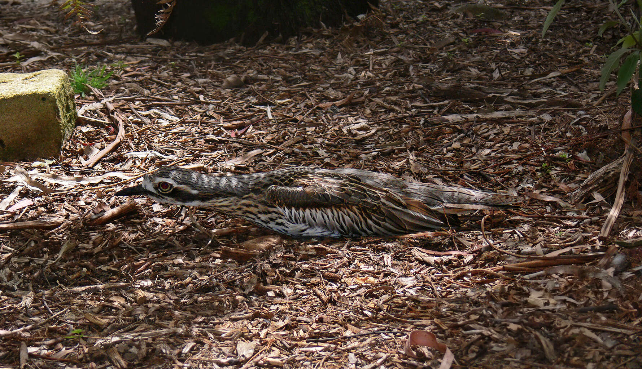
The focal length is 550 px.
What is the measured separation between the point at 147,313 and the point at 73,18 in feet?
20.3

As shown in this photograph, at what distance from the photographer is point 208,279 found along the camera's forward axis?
141 inches

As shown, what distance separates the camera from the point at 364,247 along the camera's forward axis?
3.93 meters

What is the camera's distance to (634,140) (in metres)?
3.87

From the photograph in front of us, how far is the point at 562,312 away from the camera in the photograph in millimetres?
2783

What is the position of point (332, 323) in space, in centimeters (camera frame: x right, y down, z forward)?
(7, 79, 310)

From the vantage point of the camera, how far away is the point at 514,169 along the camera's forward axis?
4.47 m

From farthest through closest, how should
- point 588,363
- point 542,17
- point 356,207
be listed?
1. point 542,17
2. point 356,207
3. point 588,363

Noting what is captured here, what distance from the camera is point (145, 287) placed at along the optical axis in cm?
353

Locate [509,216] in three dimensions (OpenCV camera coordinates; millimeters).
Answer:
(1359, 233, 3945)

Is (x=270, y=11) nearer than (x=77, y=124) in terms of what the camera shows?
No

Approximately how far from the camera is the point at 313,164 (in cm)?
491

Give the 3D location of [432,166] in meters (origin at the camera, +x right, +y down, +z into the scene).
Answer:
(0.96, -0.15, 4.69)

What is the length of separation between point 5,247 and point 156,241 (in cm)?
102

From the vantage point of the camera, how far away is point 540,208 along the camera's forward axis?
3.97 meters

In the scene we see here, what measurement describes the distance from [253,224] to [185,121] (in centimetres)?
165

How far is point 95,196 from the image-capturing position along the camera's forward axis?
4.51m

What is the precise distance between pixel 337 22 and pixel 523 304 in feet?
16.3

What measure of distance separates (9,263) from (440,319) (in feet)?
9.46

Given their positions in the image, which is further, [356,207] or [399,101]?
[399,101]

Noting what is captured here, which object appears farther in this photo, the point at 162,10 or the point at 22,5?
the point at 22,5

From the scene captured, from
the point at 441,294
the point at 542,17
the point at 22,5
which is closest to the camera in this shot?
the point at 441,294

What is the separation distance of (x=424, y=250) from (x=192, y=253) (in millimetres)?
1650
